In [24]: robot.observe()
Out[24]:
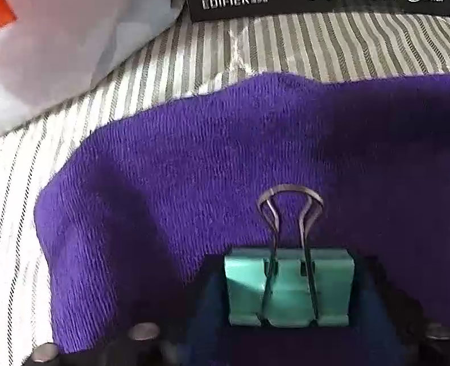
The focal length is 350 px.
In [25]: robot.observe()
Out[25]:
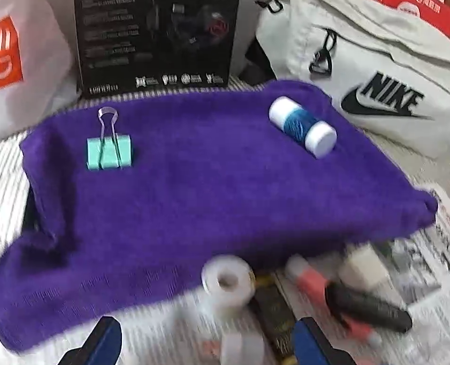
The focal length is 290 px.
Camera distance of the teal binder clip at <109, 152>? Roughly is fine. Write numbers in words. twenty-five centimetres
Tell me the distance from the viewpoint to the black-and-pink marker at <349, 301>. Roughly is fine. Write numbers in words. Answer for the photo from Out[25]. sixteen centimetres
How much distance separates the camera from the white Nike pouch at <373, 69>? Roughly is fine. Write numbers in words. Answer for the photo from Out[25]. thirty-three centimetres
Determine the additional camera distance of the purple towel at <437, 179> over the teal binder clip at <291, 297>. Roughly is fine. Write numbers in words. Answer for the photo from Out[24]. two centimetres
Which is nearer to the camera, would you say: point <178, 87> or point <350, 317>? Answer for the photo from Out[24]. point <350, 317>
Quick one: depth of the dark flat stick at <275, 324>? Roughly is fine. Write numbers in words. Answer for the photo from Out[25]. sixteen centimetres
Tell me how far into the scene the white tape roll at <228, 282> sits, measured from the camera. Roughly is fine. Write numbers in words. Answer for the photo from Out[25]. sixteen centimetres
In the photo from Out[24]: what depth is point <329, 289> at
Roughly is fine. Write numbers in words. ten centimetres
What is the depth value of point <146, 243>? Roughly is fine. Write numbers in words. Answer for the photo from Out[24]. twelve centimetres
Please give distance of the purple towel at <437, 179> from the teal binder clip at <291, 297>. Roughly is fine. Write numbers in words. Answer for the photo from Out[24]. eight centimetres
